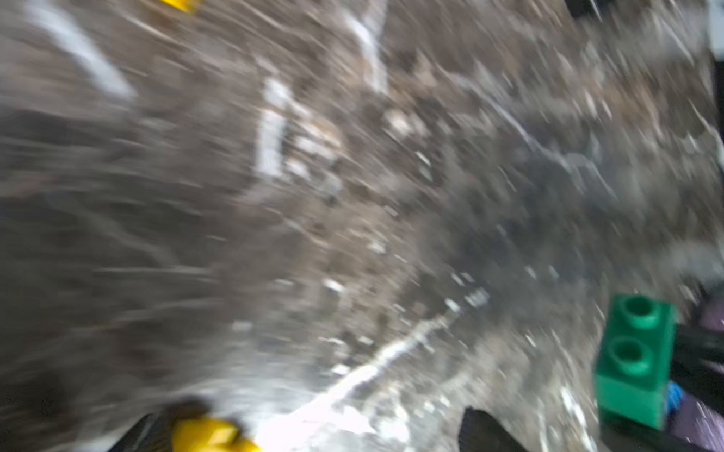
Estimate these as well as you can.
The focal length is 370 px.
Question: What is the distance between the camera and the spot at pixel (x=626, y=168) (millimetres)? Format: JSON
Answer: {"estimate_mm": 371}

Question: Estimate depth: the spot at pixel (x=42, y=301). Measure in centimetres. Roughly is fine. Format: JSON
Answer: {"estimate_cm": 9}

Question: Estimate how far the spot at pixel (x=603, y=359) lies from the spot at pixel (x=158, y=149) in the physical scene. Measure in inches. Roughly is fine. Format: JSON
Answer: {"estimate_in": 6}

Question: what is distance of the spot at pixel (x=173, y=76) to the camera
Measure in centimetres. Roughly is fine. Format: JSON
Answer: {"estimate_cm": 12}

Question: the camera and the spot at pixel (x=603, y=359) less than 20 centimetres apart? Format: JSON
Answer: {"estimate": true}

